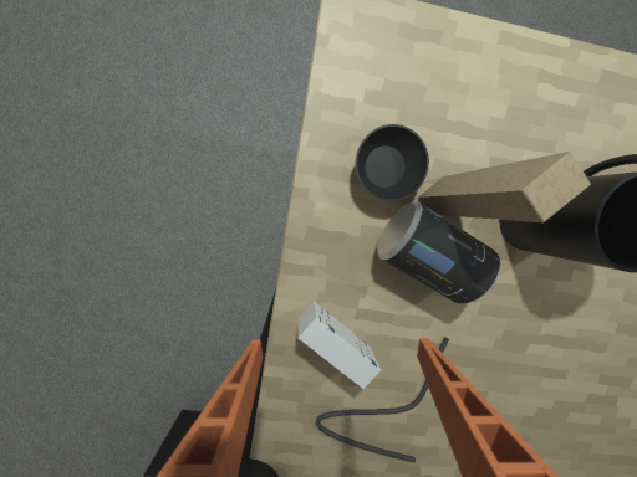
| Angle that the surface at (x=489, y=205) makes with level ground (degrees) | 90 deg |
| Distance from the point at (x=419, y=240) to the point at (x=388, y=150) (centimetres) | 11.8 centimetres |
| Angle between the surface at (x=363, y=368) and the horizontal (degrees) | 1 deg |
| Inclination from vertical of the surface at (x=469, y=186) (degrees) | 0 deg |
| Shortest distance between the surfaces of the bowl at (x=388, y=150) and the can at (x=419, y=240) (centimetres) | 0.7 centimetres |
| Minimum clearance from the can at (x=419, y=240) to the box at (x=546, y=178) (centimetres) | 0.5 centimetres |
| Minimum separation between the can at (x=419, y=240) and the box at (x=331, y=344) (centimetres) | 9.4 centimetres |
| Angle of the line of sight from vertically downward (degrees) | 8 deg |
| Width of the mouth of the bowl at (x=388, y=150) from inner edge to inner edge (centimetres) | 7.7 centimetres |
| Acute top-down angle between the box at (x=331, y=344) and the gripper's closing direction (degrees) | 42 deg |
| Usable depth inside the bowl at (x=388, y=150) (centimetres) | 2.5 centimetres |
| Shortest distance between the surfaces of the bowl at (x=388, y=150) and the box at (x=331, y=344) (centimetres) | 14.5 centimetres |
